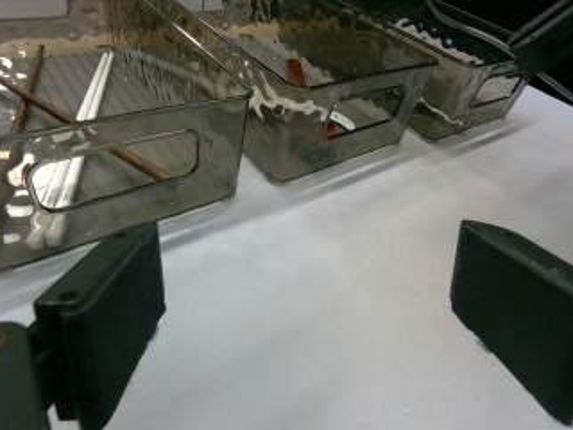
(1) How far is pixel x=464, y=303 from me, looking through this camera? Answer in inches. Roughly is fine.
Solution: 4 in.
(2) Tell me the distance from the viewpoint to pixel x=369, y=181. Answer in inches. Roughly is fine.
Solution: 12 in.
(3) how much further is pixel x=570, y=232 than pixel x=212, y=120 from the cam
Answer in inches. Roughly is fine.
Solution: 4 in.
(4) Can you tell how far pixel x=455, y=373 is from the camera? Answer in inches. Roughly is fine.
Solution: 8 in.
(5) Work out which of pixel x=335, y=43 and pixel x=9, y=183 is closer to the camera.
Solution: Pixel x=9, y=183.
